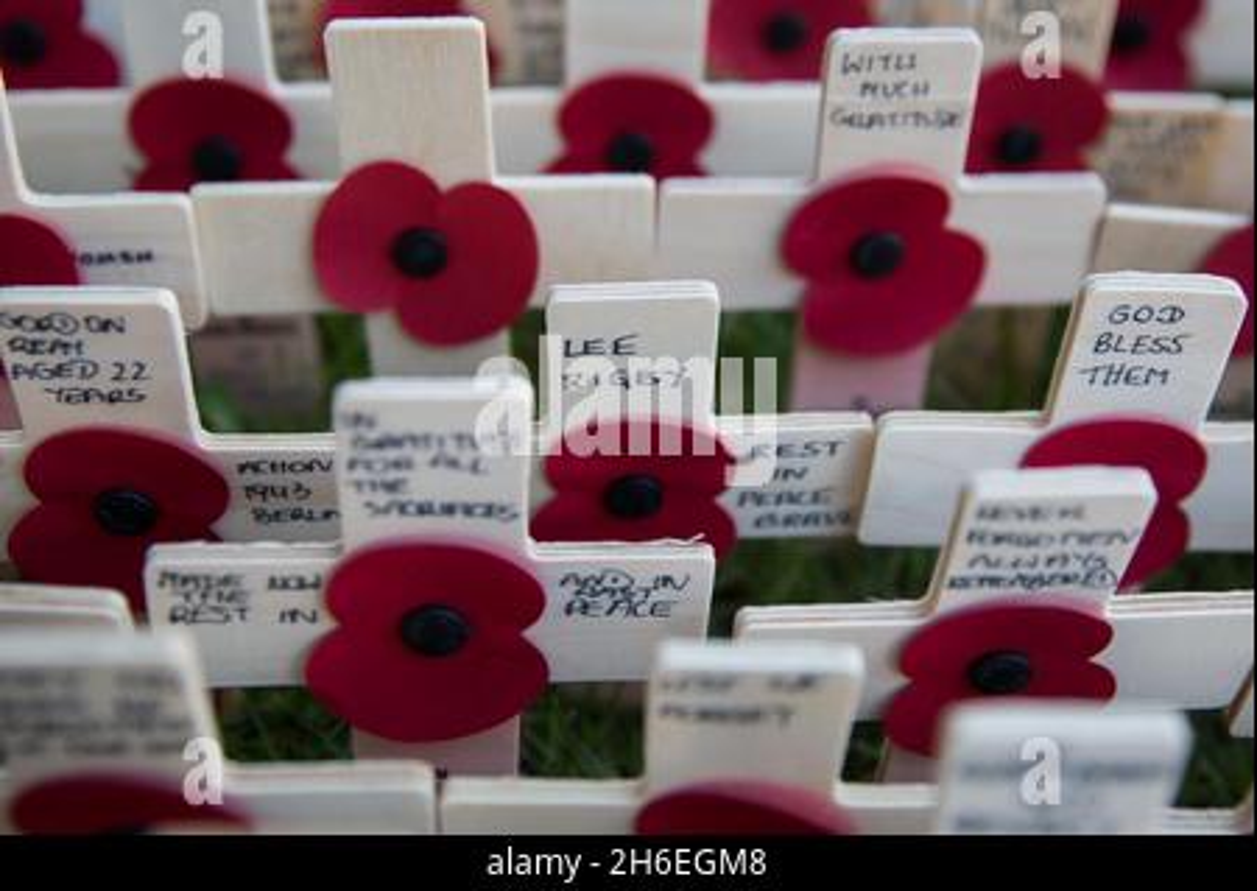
The width across the red poppy near (428, 641) works out to 2.7 centimeters.
